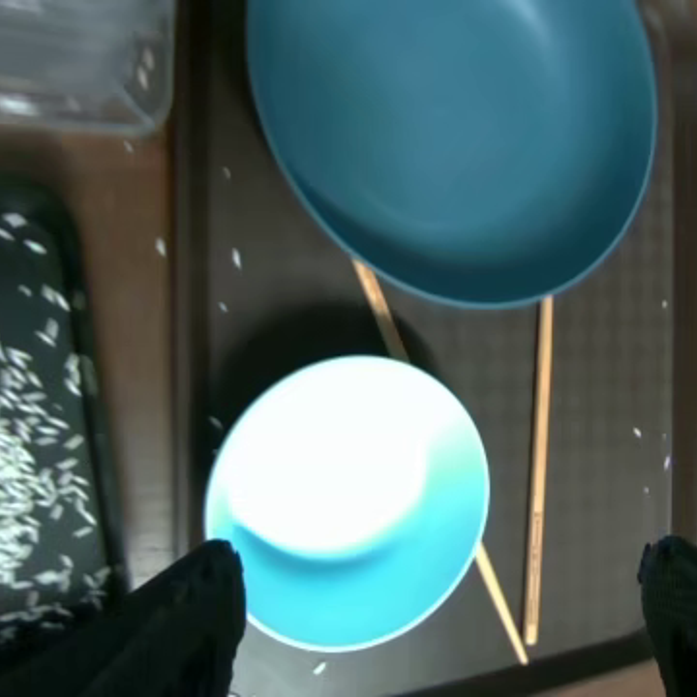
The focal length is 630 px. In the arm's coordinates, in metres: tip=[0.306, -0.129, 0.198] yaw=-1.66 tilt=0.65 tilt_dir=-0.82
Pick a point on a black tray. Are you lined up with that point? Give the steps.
Black tray: pixel (299, 320)
Where the gripper would land if it went straight down: (243, 438)
Offset right in the image ≈ 0.030 m
Offset up in the image ≈ 0.049 m
Image right, in the arm's axes = (cos(yaw), sin(yaw)) = (cos(-1.66), sin(-1.66)) = (-0.089, -0.996)
Image up, in the arm's axes = (-sin(yaw), cos(yaw)) = (0.996, -0.089)
Move = offset right × image right + offset up × image up = 0.030 × (-0.089, -0.996) + 0.049 × (0.996, -0.089) = (0.046, -0.034) m
Target = tip + move = (0.306, -0.129) + (0.046, -0.034) = (0.352, -0.163) m
Distance to move = √(0.046² + (-0.034)²) = 0.057 m
Lined up (within 0.02 m)? 0.057 ≥ 0.02, so no
